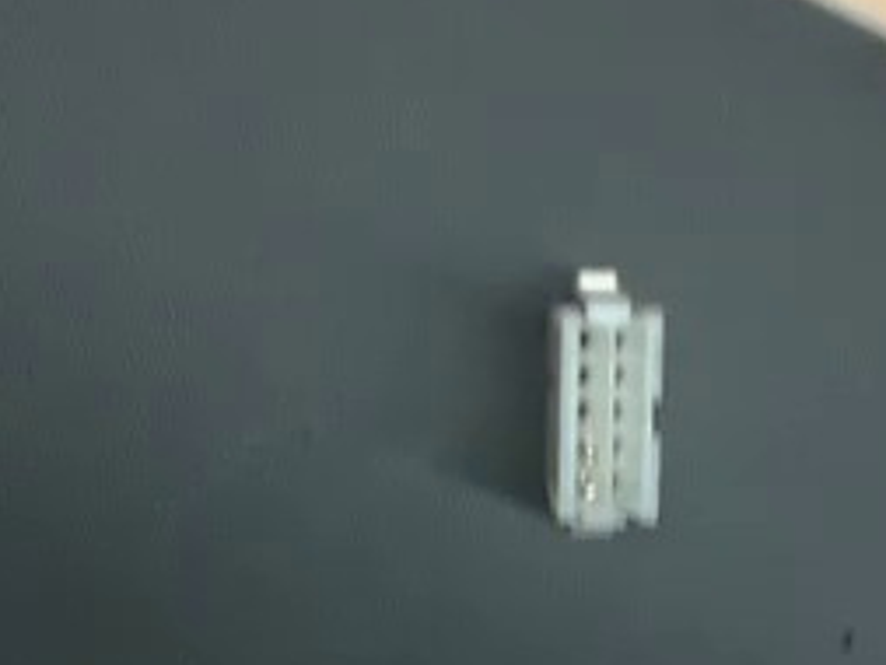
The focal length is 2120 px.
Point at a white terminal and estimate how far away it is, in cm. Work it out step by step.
Pixel: (607, 407)
Endpoints: (551, 400), (660, 400)
Size in the image = 660 - 551 = 109 px
Real size ~ 1.3 cm
Depth = focal length * real size / size in the image = 2120 * 1.3 / 109 = 25.3 cm
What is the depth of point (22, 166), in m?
0.25
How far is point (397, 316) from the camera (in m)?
0.26
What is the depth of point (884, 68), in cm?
26.5
